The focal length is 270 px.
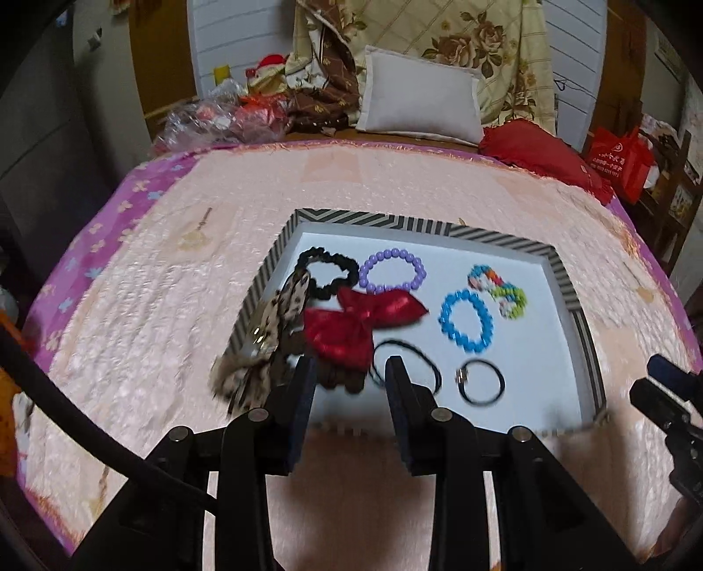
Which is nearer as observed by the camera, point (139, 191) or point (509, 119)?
point (139, 191)

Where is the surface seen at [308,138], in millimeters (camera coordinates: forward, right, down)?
(680, -126, -453)

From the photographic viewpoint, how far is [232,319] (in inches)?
9.81

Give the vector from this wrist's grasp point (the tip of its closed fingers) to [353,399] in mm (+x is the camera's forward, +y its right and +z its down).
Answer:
(70, 1, 47)

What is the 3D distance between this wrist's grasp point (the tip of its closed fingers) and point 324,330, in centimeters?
7.0

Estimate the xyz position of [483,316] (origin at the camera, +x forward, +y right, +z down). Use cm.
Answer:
(24.4, 13.0, 2.2)

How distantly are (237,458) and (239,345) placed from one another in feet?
0.513

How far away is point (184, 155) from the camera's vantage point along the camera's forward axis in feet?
1.794

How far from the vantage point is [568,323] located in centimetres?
22.6

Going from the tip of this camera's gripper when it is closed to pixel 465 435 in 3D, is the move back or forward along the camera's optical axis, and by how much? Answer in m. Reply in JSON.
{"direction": "back", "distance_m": 0.066}

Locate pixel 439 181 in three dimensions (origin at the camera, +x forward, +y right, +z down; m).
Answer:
(0.428, 0.153, -0.199)

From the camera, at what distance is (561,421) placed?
17.3 centimetres

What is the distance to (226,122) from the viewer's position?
0.646 m

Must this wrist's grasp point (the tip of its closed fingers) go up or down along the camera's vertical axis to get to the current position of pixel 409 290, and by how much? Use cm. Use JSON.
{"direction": "up", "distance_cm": 3.9}

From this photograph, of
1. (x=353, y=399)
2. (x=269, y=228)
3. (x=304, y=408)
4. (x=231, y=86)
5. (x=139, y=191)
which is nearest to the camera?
(x=304, y=408)

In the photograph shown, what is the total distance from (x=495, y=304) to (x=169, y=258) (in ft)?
1.341

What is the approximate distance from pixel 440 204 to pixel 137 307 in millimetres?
445

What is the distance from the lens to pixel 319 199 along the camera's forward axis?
1.263 feet

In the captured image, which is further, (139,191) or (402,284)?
(139,191)

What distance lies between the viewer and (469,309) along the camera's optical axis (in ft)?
0.829

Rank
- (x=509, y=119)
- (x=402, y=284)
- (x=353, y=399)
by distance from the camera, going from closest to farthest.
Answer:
(x=353, y=399), (x=402, y=284), (x=509, y=119)

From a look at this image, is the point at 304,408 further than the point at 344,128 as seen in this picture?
No

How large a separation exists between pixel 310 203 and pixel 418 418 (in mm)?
357

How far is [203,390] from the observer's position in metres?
0.201

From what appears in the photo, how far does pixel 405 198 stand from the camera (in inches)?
15.25

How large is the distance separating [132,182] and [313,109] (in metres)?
0.540

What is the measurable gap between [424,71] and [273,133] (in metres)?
0.549
